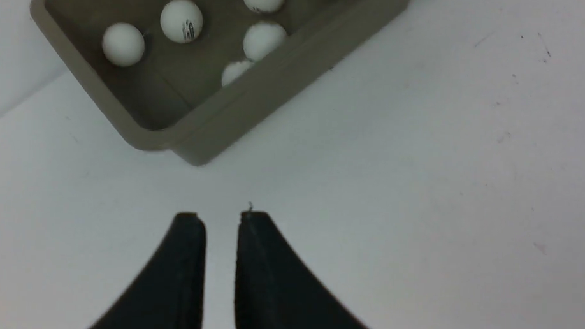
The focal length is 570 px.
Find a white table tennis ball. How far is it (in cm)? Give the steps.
Position in the image: (181, 17)
Edge pixels: (160, 20), (202, 20)
Size in the image = 202 - 160 = 42 px
Real size ≈ 3.9 cm
Depth = focal length × real size / size in the image = 570 × 3.9 / 42 = 52.9 cm
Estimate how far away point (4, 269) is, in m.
0.47
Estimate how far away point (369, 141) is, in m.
0.44
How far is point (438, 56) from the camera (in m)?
0.47
